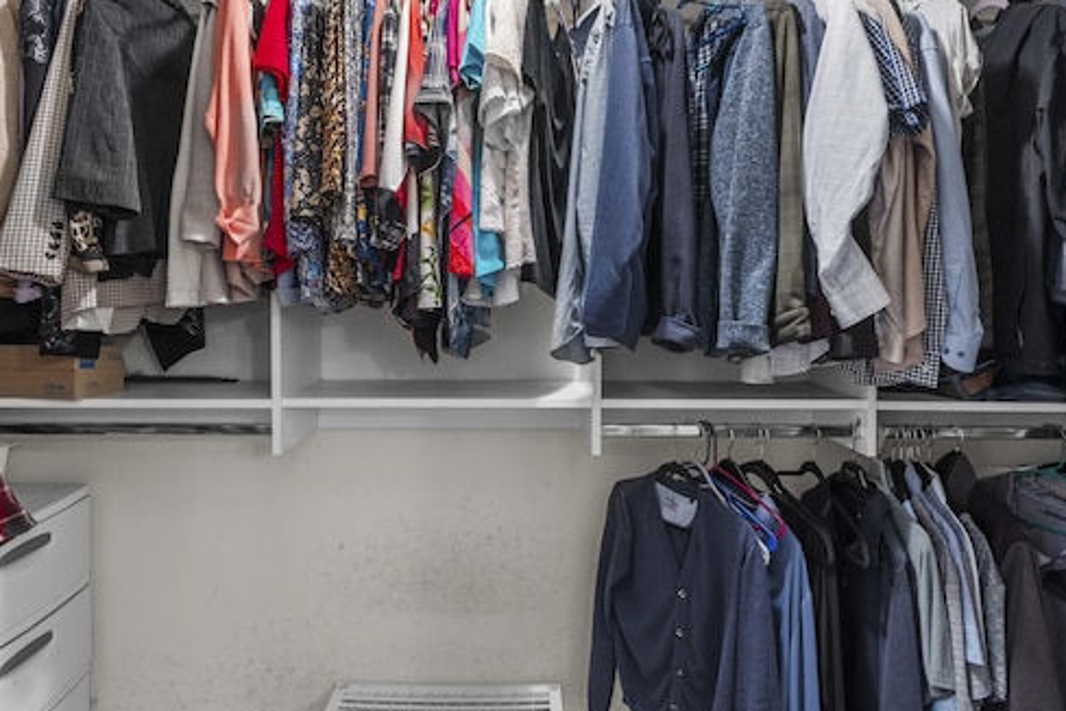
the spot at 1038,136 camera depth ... 148.5 centimetres
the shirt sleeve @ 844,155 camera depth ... 137.6 centimetres
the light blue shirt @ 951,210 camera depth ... 145.9 centimetres
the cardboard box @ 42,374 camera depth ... 167.3 centimetres
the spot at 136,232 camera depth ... 148.0 centimetres
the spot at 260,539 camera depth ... 201.5 centimetres
